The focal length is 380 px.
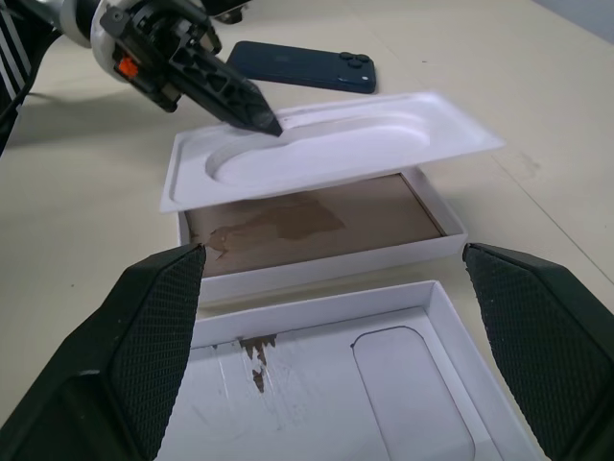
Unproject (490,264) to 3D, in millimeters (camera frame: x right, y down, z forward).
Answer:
(45, 8, 90)

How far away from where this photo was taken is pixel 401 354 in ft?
0.674

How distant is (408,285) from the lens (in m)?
0.210

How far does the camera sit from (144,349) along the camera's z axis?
6.5 centimetres

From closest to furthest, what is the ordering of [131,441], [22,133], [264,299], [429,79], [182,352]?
[131,441], [182,352], [264,299], [22,133], [429,79]

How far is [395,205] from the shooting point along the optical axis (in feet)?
0.919

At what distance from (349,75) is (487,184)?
19.7cm

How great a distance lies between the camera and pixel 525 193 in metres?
0.305

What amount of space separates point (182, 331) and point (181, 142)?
0.179 meters

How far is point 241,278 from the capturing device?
221mm

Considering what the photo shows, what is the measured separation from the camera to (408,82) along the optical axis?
0.429 metres

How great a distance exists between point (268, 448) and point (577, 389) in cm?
14.8

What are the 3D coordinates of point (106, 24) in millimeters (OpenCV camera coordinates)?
(-112, -117, 212)

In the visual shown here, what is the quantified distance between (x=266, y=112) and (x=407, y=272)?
0.137 m

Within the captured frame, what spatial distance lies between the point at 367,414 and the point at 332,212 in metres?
0.135

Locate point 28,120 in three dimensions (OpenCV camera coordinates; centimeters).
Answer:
(-25.0, -10.0, 33.8)

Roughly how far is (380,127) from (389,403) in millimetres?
171

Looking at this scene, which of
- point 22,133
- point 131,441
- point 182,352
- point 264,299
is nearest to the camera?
point 131,441

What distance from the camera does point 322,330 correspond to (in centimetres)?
21.2

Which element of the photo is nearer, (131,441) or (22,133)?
(131,441)

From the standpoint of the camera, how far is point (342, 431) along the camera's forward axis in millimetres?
179

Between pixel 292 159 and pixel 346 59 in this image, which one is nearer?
pixel 292 159

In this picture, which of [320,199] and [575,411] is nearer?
[575,411]
